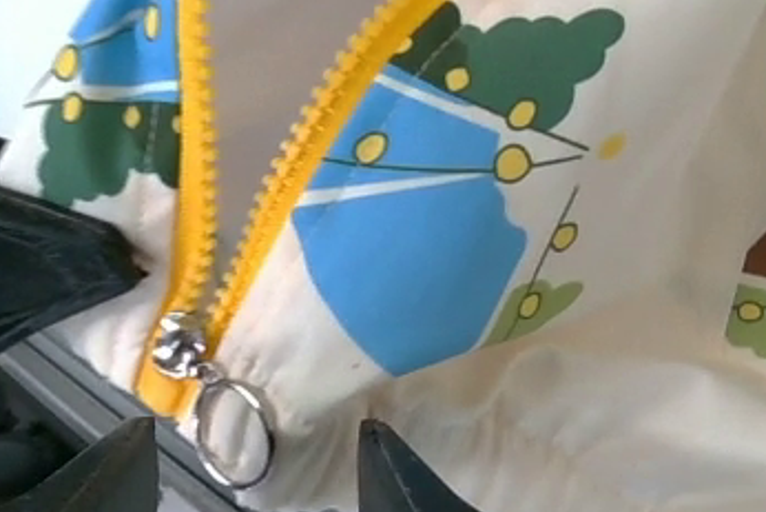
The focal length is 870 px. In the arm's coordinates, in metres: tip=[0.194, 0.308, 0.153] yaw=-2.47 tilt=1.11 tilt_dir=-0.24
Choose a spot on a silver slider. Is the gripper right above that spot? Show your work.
Silver slider: at (178, 340)
Where the gripper would land: (280, 437)
Gap right in the image ~ -0.020 m
Gap up in the image ~ 0.017 m
Image right, in the arm's axes = (cos(yaw), sin(yaw)) = (cos(-2.47), sin(-2.47)) = (-0.783, -0.622)
Image up, in the arm's axes = (-sin(yaw), cos(yaw)) = (0.622, -0.783)
Move = gap right * image right + gap up * image up = -0.020 * (-0.783, -0.622) + 0.017 * (0.622, -0.783) = (0.026, -0.001) m
New position = tip + move = (0.194, 0.308) + (0.026, -0.001) = (0.220, 0.307) m
Length of the move = sqrt(0.026**2 + (-0.001)**2) = 0.026 m
Lined up (within 0.02 m)? 0.026 >= 0.02, so no
